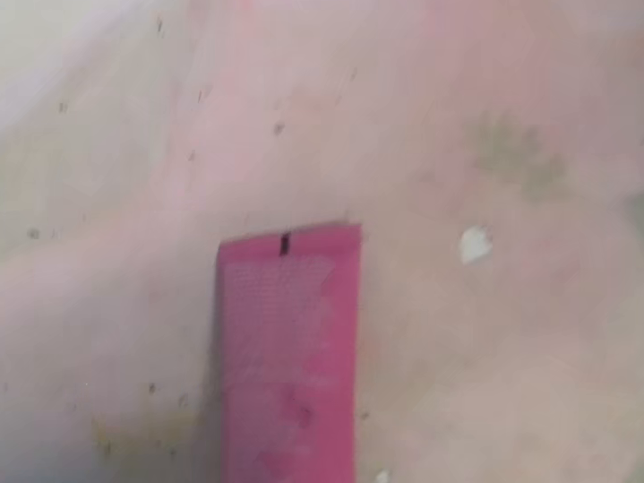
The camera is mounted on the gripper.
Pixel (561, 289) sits 0.193 metres from the camera.
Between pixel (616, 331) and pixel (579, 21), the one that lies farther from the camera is pixel (579, 21).
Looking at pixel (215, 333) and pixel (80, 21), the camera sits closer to pixel (215, 333).
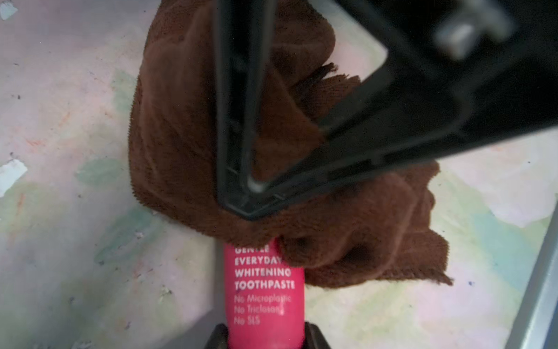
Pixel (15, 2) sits 0.127 metres from the camera.
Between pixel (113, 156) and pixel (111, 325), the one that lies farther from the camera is pixel (113, 156).
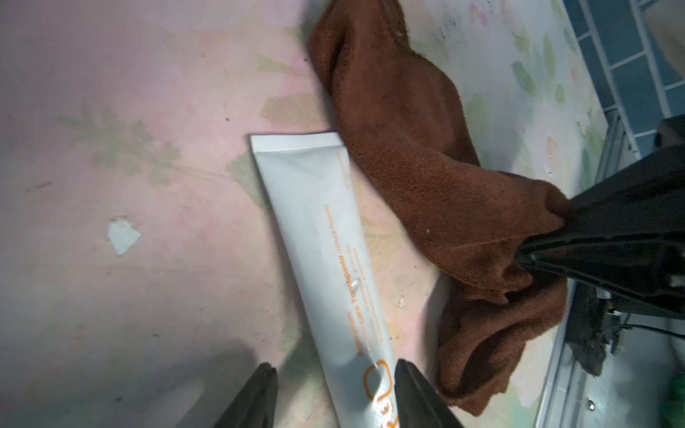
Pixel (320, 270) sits 0.105 metres from the camera.
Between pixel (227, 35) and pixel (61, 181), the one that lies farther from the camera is pixel (227, 35).
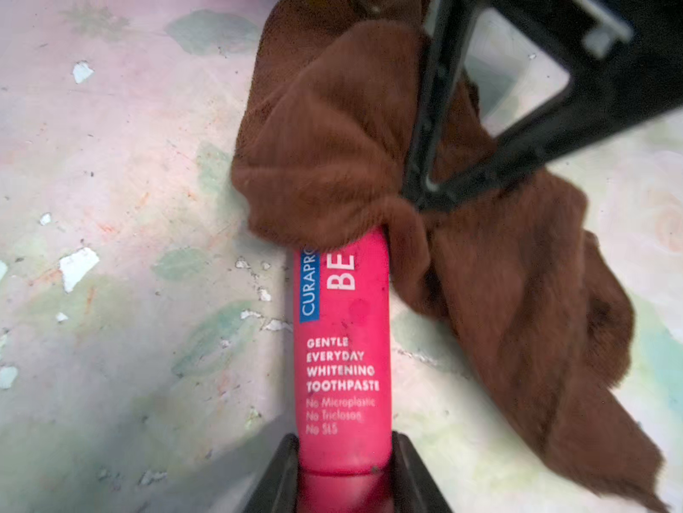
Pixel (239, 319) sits 0.108 metres from the camera.
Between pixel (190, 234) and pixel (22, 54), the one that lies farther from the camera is pixel (22, 54).
